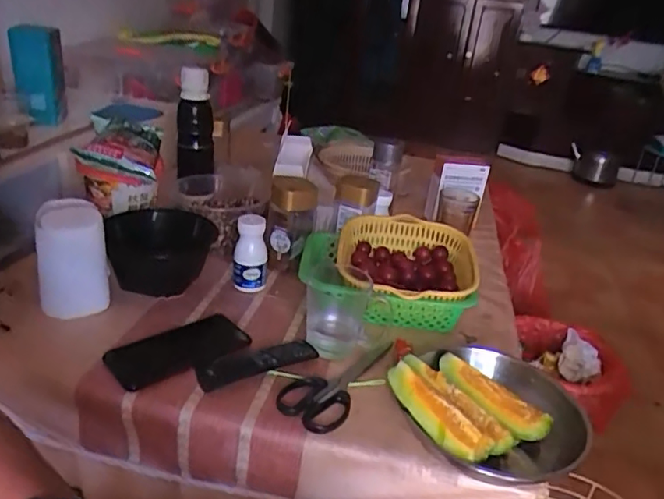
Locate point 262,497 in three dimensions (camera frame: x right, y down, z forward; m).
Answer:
(-0.077, 0.275, 0.609)

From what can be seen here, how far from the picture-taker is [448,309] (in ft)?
2.417

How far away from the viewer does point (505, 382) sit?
2.187 ft

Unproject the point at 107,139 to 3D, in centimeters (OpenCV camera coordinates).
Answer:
(-34.4, -16.8, 84.2)

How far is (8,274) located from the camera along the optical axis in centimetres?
73.2

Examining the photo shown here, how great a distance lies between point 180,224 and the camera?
2.736 feet

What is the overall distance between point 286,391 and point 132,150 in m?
0.470

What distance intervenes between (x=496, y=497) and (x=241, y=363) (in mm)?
303

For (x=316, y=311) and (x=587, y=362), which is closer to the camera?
(x=316, y=311)

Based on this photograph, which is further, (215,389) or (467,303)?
(467,303)

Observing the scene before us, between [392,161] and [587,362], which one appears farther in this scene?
[587,362]

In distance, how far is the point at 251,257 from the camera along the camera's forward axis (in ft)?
2.600

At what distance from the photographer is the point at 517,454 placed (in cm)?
58.6

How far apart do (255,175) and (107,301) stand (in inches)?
16.31

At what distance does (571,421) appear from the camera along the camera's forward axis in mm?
583

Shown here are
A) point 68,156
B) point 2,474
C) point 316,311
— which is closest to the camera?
point 2,474

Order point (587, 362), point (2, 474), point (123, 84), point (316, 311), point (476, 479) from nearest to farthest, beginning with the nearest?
point (2, 474)
point (476, 479)
point (316, 311)
point (587, 362)
point (123, 84)

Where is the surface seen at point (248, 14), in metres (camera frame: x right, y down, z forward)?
(-0.313, -0.878, 2.054)

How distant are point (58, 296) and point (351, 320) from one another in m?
0.365

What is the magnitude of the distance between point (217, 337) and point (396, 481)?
0.266 meters

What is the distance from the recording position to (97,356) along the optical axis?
0.649m

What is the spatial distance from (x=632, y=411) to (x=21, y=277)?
1.382 m

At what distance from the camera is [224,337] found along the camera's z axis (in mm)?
676
